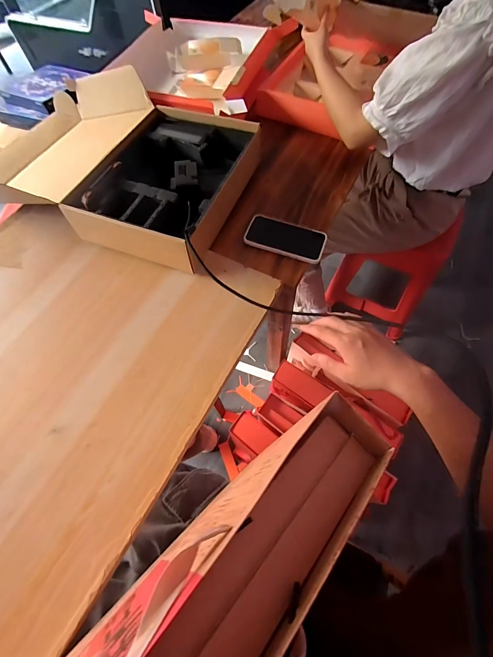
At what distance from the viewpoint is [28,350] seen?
510mm

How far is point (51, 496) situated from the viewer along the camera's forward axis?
413 mm

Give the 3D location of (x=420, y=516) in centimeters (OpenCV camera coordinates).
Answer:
(52.9, 57.4, 90.6)

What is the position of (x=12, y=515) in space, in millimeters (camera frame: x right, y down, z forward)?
(-317, 254, 403)

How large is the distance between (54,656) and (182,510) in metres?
0.218

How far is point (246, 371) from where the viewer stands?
124.3 centimetres

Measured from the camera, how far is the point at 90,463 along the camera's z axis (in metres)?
0.427

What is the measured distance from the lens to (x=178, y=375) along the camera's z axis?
1.588ft

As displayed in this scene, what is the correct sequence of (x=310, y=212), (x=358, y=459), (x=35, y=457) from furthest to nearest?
(x=310, y=212) → (x=35, y=457) → (x=358, y=459)

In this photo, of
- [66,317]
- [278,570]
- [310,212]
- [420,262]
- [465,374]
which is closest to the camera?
[278,570]

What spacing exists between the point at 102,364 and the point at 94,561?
0.884ft

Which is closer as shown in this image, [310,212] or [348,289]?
[310,212]

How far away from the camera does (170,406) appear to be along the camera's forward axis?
18.15 inches

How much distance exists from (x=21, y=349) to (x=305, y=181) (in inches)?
25.96

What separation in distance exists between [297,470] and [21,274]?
61.8 cm

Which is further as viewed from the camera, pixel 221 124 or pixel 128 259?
pixel 221 124

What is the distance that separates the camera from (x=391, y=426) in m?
0.755

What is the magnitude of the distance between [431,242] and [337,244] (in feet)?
0.923

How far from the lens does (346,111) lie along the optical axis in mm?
627

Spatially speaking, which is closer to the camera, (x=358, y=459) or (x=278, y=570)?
(x=278, y=570)

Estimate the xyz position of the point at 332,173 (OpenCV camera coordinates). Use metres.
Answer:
(0.198, -0.356, 0.683)

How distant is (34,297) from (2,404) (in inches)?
7.82

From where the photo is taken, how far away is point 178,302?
0.538 meters
